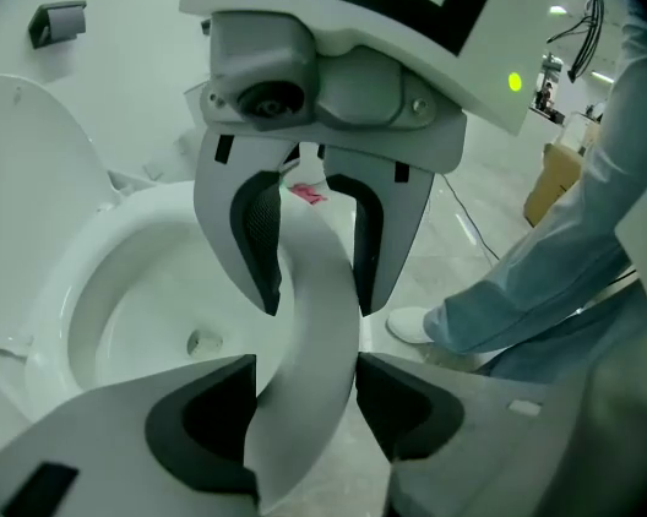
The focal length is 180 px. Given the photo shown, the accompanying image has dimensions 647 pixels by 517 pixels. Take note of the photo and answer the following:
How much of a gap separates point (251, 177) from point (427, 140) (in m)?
0.093

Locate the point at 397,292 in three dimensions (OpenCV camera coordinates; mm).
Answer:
(233, 105, 558)

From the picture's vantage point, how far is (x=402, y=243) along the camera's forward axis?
10.4 cm

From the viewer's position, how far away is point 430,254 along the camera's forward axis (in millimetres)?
636

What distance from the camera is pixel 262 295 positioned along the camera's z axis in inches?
4.74

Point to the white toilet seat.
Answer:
(313, 339)

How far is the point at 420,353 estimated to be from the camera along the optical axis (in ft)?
1.481

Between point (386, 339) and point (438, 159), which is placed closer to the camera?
point (438, 159)

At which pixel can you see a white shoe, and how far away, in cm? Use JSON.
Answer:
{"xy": [417, 324], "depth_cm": 45.3}

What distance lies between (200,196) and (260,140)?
51 millimetres

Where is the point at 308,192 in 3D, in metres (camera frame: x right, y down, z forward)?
(-0.075, -0.332, 0.901)

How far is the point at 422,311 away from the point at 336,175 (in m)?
0.496

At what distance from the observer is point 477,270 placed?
1.975ft

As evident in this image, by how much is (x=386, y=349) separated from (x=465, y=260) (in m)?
0.473

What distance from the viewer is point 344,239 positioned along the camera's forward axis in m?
0.760

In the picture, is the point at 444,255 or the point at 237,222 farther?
the point at 444,255

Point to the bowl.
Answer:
[126, 313]

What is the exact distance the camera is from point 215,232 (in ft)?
0.342

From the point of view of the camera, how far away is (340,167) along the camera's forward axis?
0.091 m

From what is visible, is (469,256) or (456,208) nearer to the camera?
(469,256)
